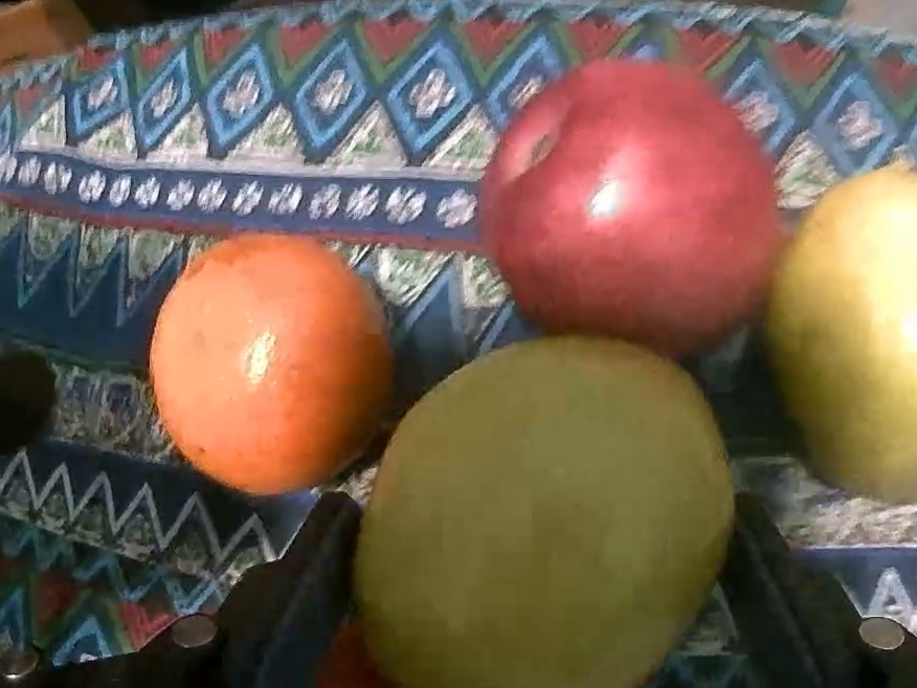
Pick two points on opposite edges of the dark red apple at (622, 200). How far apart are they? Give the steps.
Actual span ≈ 6.8 cm
Endpoints: (485, 172), (783, 233)
Span in the image = √((783 - 485)² + (233 - 172)²) = 304 px
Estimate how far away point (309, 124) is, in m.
0.21
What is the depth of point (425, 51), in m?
0.21
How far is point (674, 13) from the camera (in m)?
0.20
